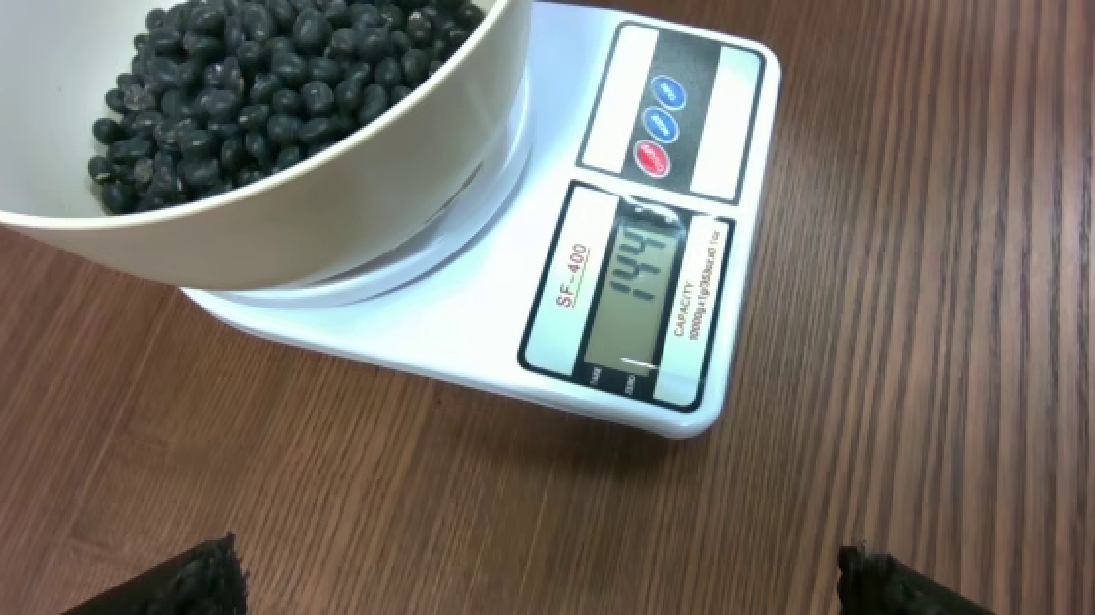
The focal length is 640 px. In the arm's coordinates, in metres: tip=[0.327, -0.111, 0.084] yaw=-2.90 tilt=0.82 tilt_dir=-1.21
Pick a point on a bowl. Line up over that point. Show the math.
Bowl: pixel (28, 59)
Spot straight below the gripper: (596, 587)
Gap right in the picture ~ -0.166 m
Gap up in the picture ~ 0.147 m
Picture right, in the arm's axes = (cos(yaw), sin(yaw)) = (cos(-2.90), sin(-2.90)) = (-0.971, -0.239)
Picture up, in the arm's axes = (-sin(yaw), cos(yaw)) = (0.239, -0.971)
Move = gap right * picture right + gap up * picture up = -0.166 * (-0.971, -0.239) + 0.147 * (0.239, -0.971) = (0.196, -0.103) m
Target = tip + move = (0.327, -0.111) + (0.196, -0.103) = (0.523, -0.214) m
Length of the move = sqrt(0.196**2 + (-0.103)**2) = 0.221 m
Lined up to begin with (within 0.02 m)? 0.221 >= 0.02, so no
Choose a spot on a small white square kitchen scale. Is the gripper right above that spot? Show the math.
Small white square kitchen scale: pixel (557, 301)
Spot straight below the gripper: (596, 587)
Gap right in the picture ~ -0.010 m
Gap up in the picture ~ 0.083 m
Picture right, in the arm's axes = (cos(yaw), sin(yaw)) = (cos(-2.90), sin(-2.90)) = (-0.971, -0.239)
Picture up, in the arm's axes = (-sin(yaw), cos(yaw)) = (0.239, -0.971)
Move = gap right * picture right + gap up * picture up = -0.010 * (-0.971, -0.239) + 0.083 * (0.239, -0.971) = (0.030, -0.078) m
Target = tip + move = (0.327, -0.111) + (0.030, -0.078) = (0.357, -0.189) m
Length of the move = sqrt(0.030**2 + (-0.078)**2) = 0.084 m
Lined up (within 0.02 m)? 0.084 >= 0.02, so no
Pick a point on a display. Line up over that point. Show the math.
Display: pixel (630, 301)
Spot straight below the gripper: (596, 587)
Gap right in the picture ~ 0.012 m
Gap up in the picture ~ 0.083 m
Picture right, in the arm's axes = (cos(yaw), sin(yaw)) = (cos(-2.90), sin(-2.90)) = (-0.971, -0.239)
Picture up, in the arm's axes = (-sin(yaw), cos(yaw)) = (0.239, -0.971)
Move = gap right * picture right + gap up * picture up = 0.012 * (-0.971, -0.239) + 0.083 * (0.239, -0.971) = (0.008, -0.083) m
Target = tip + move = (0.327, -0.111) + (0.008, -0.083) = (0.335, -0.194) m
Length of the move = sqrt(0.008**2 + (-0.083)**2) = 0.083 m
Lined up to begin with (within 0.02 m)? 0.083 >= 0.02, so no
